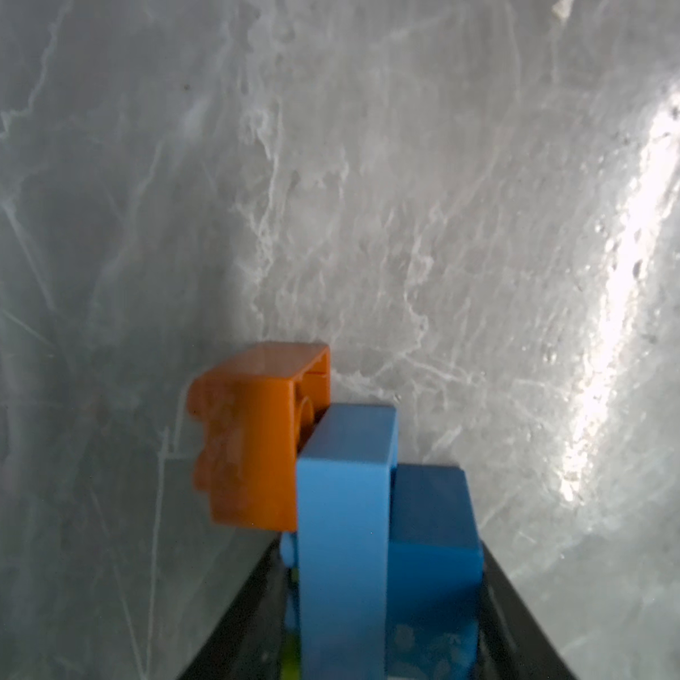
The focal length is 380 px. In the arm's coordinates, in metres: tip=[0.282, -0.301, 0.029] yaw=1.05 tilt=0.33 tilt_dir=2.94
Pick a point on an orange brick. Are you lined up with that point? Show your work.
Orange brick: pixel (253, 434)
Going straight down, the gripper lands at: (384, 557)
Offset right in the picture ≈ -0.026 m
Offset up in the picture ≈ 0.033 m
Picture right, in the arm's axes = (cos(yaw), sin(yaw)) = (cos(1.05), sin(1.05)) = (0.498, 0.867)
Picture up, in the arm's axes = (-sin(yaw), cos(yaw)) = (-0.867, 0.498)
Move = offset right · picture right + offset up · picture up = -0.026 · (0.498, 0.867) + 0.033 · (-0.867, 0.498) = (-0.042, -0.006) m
Goal = tip + move = (0.282, -0.301) + (-0.042, -0.006) = (0.240, -0.307) m
Distance to move = √((-0.042)² + (-0.006)²) = 0.042 m
Lined up (within 0.02 m)? 0.042 ≥ 0.02, so no
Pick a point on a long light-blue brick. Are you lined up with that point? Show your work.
Long light-blue brick: pixel (346, 531)
Going straight down, the gripper lands at: (384, 557)
Offset right in the picture ≈ -0.006 m
Offset up in the picture ≈ 0.018 m
Picture right, in the arm's axes = (cos(yaw), sin(yaw)) = (cos(1.05), sin(1.05)) = (0.498, 0.867)
Picture up, in the arm's axes = (-sin(yaw), cos(yaw)) = (-0.867, 0.498)
Move = offset right · picture right + offset up · picture up = -0.006 · (0.498, 0.867) + 0.018 · (-0.867, 0.498) = (-0.019, 0.004) m
Goal = tip + move = (0.282, -0.301) + (-0.019, 0.004) = (0.263, -0.297) m
Distance to move = √((-0.019)² + 0.004²) = 0.019 m
Lined up (within 0.02 m)? 0.019 < 0.02, so yes
